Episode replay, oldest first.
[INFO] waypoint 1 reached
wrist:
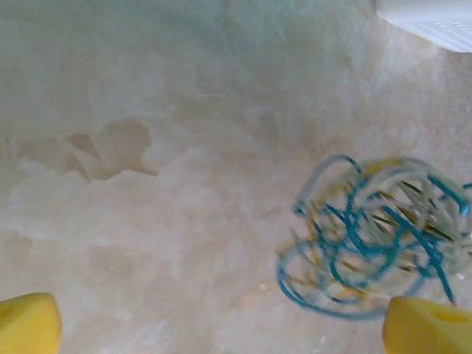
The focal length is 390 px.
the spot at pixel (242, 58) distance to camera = 23 cm
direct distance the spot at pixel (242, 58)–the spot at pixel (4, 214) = 15 cm
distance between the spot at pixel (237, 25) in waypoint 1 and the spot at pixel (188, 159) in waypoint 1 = 9 cm
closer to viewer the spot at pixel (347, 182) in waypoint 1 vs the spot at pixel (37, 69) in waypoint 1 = The spot at pixel (37, 69) in waypoint 1
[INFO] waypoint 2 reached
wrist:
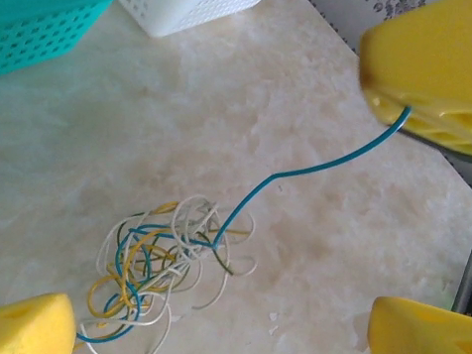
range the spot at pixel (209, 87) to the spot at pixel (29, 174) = 20 cm
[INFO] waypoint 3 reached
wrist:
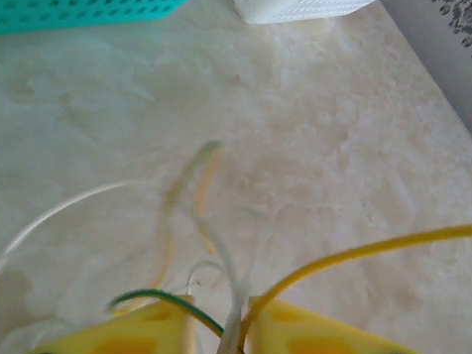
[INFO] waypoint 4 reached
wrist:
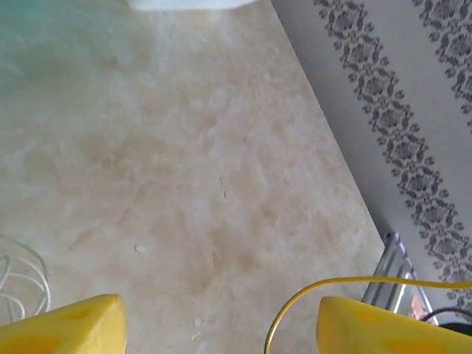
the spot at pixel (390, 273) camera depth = 63 cm
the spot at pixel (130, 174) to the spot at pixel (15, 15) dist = 14 cm
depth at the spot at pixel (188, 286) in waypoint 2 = 28 cm
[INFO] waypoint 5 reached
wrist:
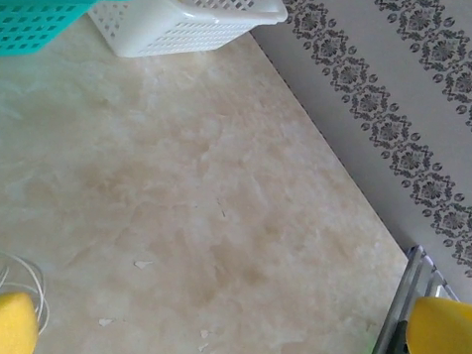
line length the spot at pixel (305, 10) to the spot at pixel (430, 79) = 24 cm
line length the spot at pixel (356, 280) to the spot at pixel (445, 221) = 26 cm
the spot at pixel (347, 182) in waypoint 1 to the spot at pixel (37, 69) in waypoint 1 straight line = 24 cm
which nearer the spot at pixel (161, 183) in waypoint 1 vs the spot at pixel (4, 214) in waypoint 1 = The spot at pixel (4, 214) in waypoint 1
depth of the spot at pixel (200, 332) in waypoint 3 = 19 cm
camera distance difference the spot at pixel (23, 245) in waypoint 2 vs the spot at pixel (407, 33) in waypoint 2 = 14 cm
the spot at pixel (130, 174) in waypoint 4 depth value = 29 cm
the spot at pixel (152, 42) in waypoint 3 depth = 26 cm
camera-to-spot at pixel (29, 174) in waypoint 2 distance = 25 cm
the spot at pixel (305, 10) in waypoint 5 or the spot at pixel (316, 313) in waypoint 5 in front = The spot at pixel (316, 313) in waypoint 5
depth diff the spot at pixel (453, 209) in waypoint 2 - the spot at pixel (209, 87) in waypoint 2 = 14 cm
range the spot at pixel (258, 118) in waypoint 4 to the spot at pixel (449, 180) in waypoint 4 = 37 cm
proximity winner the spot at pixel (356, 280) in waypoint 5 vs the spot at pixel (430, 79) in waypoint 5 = The spot at pixel (356, 280) in waypoint 5
